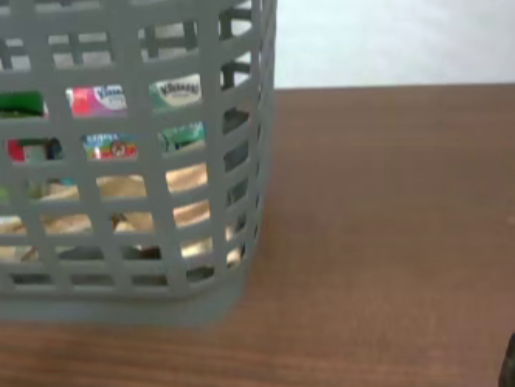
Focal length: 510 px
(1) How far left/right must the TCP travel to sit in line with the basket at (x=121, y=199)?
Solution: left by 0.060 m
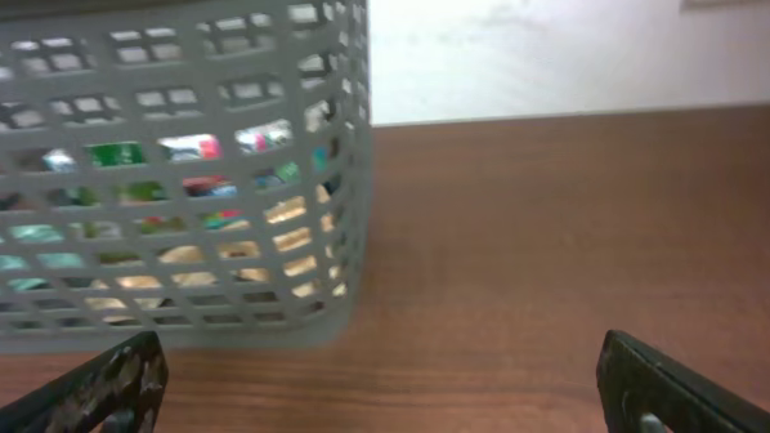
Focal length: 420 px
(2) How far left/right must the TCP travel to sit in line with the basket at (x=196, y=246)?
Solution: left by 0.106 m
